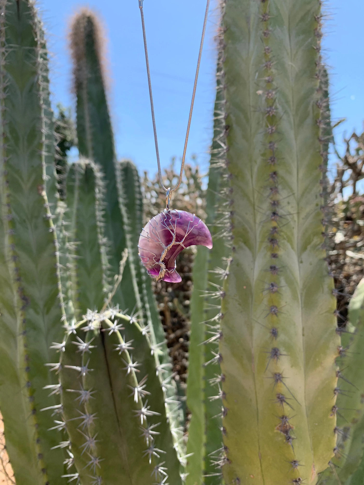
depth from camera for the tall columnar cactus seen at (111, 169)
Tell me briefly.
About 124.3 centimeters.

